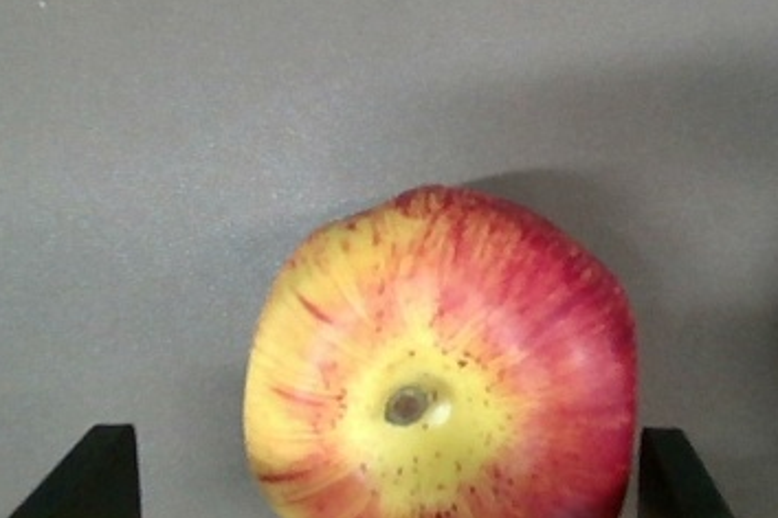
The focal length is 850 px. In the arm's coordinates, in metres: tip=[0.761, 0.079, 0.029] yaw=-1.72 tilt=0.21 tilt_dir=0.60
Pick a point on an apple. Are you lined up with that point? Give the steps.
Apple: at (440, 429)
Where the gripper would land: (388, 475)
Gap right in the image ~ 0.016 m
Gap up in the image ~ 0.018 m
Image right, in the arm's axes = (cos(yaw), sin(yaw)) = (cos(-1.72), sin(-1.72)) = (-0.149, -0.989)
Image up, in the arm's axes = (-sin(yaw), cos(yaw)) = (0.989, -0.149)
Move = gap right * image right + gap up * image up = 0.016 * (-0.149, -0.989) + 0.018 * (0.989, -0.149) = (0.015, -0.019) m
New position = tip + move = (0.761, 0.079) + (0.015, -0.019) = (0.776, 0.060) m
Length of the move = sqrt(0.015**2 + (-0.019)**2) = 0.024 m
Lined up (within 0.02 m)? 0.024 >= 0.02, so no
